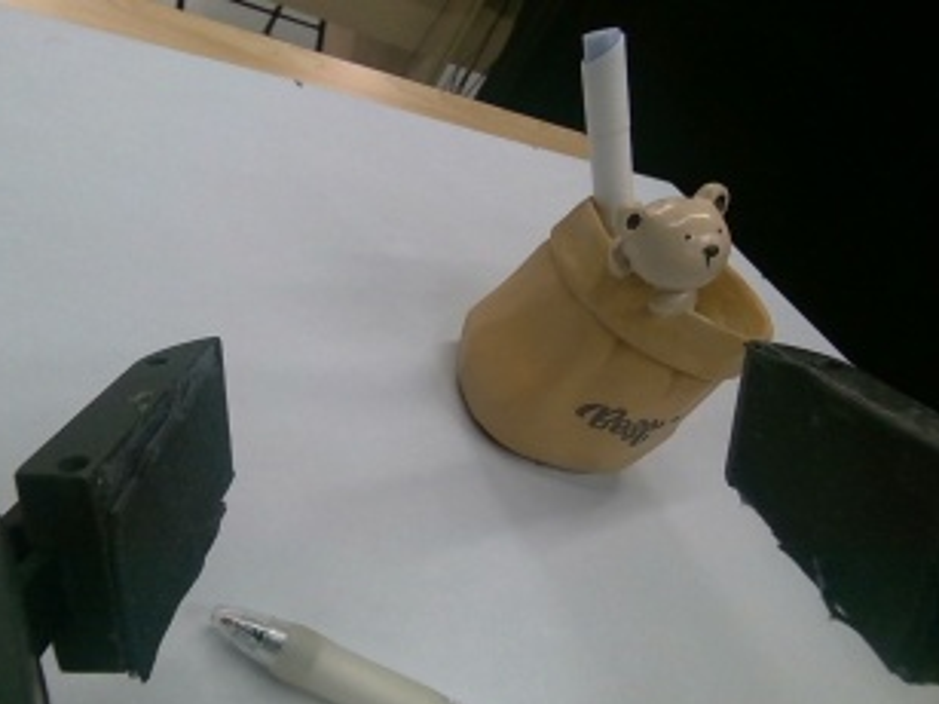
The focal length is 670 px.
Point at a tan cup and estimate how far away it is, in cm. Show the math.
Location: (585, 374)
Endpoints: (522, 264), (678, 420)
Size in pixels = √((678 − 522)² + (420 − 264)²) = 221 px
Real size ≈ 7.4 cm
Depth = focal length × real size ÷ size in pixels = 670 × 7.4 ÷ 221 = 22.4 cm
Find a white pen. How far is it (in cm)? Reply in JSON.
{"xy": [307, 662], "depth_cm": 14.1}
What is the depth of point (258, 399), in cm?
19.6
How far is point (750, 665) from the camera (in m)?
0.22
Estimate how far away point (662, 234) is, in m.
0.18
